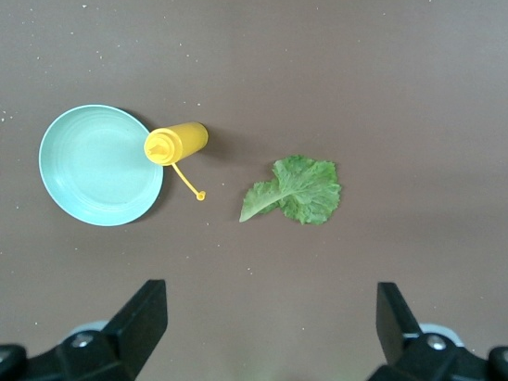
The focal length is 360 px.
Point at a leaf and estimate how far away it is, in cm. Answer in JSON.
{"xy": [306, 188], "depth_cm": 58.4}
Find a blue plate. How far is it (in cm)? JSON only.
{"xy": [99, 176], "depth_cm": 59.1}
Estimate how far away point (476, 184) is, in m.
0.60
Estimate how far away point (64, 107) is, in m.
0.58
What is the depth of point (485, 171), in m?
0.60
